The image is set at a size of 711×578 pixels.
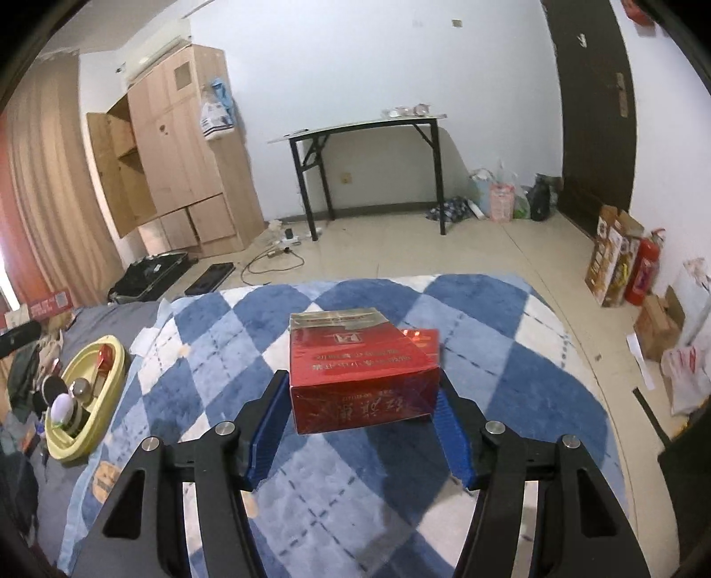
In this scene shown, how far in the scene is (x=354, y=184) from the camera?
1.918 metres

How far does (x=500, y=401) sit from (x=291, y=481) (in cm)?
20.1

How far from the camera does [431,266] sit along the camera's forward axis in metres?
1.335

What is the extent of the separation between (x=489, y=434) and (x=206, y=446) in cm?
8.3

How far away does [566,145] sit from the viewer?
135.7 cm

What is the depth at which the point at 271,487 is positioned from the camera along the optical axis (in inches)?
7.71

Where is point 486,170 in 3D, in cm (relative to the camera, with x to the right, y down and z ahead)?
(89.4, -93.5, 162.2)

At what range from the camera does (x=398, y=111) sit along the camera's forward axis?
1300 mm

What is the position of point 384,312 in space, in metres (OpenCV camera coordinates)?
(0.030, 0.012, 0.337)

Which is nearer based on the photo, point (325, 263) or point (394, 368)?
point (394, 368)

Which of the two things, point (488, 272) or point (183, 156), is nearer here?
point (488, 272)

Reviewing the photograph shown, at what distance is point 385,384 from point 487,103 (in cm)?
209.5

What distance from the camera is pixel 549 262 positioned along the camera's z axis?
3.978 feet

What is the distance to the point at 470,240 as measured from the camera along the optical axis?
148.7 cm

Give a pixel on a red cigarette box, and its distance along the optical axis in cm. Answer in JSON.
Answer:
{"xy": [360, 378], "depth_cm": 9.4}

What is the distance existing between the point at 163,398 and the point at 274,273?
127.1 cm

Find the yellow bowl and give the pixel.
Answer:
[118,365]

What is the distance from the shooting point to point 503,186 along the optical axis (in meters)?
1.536

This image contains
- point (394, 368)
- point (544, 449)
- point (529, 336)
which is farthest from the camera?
point (529, 336)
